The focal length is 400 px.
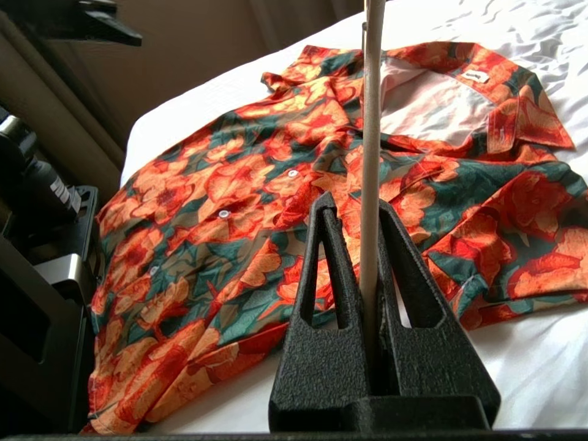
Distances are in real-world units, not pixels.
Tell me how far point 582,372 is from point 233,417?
26.8cm

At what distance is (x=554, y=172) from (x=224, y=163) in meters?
0.45

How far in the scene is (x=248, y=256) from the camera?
453 mm

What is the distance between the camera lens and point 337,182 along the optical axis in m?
0.49

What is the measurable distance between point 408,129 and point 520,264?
10.28 inches

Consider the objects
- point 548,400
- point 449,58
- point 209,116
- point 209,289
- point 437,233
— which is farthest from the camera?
point 209,116

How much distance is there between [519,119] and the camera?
421mm

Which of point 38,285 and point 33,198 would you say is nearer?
point 38,285

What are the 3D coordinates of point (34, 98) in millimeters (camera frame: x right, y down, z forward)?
(-854, -402, 1362)

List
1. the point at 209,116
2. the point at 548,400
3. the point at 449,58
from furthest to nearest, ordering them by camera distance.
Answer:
the point at 209,116, the point at 449,58, the point at 548,400

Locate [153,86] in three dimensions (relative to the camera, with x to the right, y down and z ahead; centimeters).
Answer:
(-53.4, -51.4, 155.1)

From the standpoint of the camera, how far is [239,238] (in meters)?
0.49

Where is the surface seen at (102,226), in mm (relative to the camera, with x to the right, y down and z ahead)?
(-305, 9, 654)

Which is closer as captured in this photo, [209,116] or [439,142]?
[439,142]

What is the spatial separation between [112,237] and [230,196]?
0.21 m

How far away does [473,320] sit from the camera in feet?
1.02

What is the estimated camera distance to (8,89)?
131.8 centimetres

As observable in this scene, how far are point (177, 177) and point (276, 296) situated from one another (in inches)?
13.14

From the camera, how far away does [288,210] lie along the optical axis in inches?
18.44

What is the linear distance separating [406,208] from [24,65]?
4.742 feet

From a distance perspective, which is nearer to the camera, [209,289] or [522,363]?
[522,363]

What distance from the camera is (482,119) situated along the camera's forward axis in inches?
18.83

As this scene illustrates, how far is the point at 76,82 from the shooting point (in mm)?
1476
